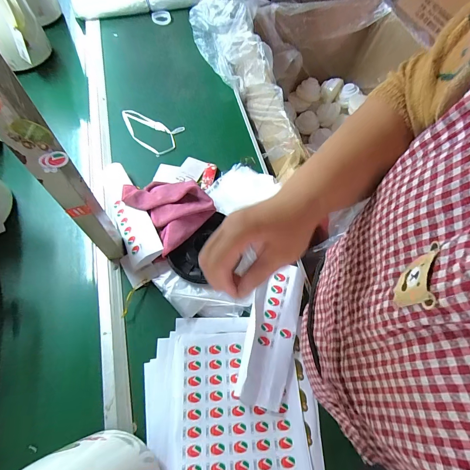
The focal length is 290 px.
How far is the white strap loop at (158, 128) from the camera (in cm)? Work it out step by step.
Edge pixels: (121, 111), (183, 131)
True span ≈ 15.5 cm
Span in the image = √((183 − 121)² + (131 − 111)²) = 65 px
Distance from the camera = focal length × true span ÷ span in the image = 290 × 15.5 ÷ 65 = 69.2 cm
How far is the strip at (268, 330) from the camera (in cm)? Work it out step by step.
Edge pixels: (288, 265), (260, 407)
True span ≈ 23.8 cm
Span in the image = √((288 − 260)² + (407 − 265)²) = 145 px
Distance from the camera = focal length × true span ÷ span in the image = 290 × 23.8 ÷ 145 = 47.6 cm
